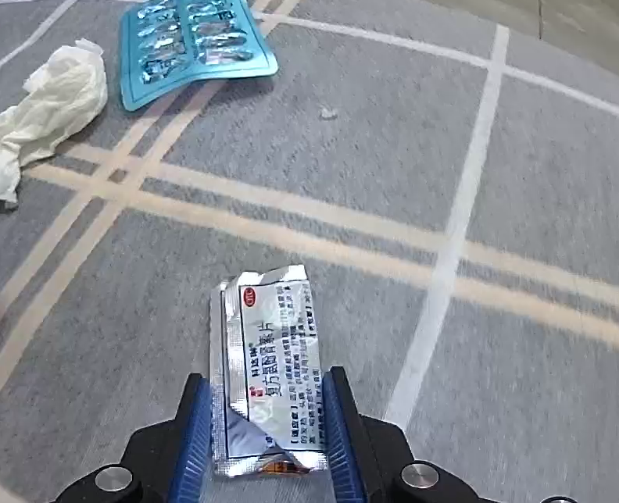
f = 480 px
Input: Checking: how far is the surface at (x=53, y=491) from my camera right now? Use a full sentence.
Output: The camera is separated from the surface at (x=53, y=491) by 4.2 in.
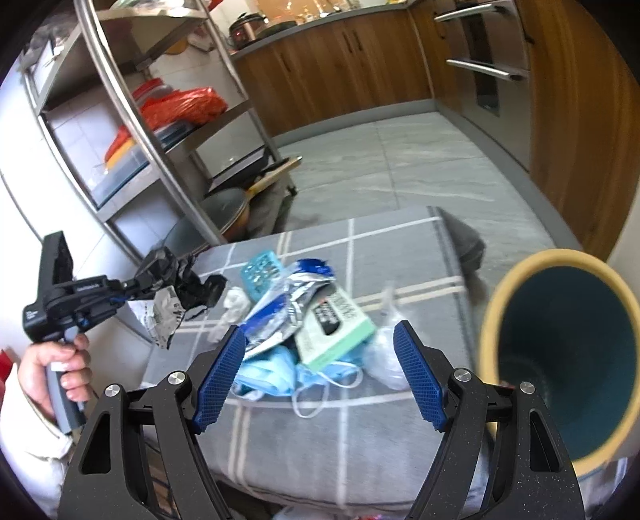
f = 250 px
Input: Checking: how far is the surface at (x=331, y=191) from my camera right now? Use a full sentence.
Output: The camera is separated from the surface at (x=331, y=191) by 37.7 in.
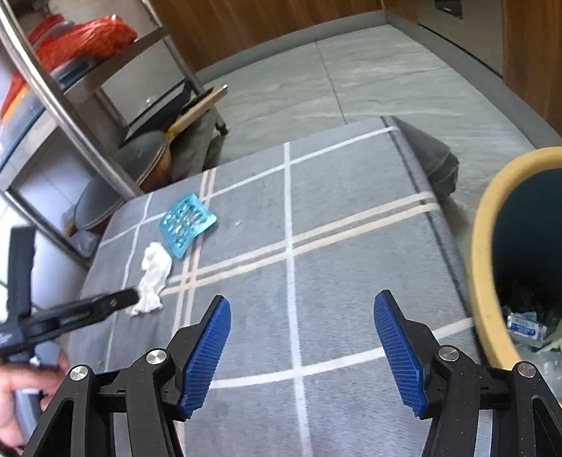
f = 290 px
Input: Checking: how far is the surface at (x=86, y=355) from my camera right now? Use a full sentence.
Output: The camera is separated from the surface at (x=86, y=355) by 11.7 in.
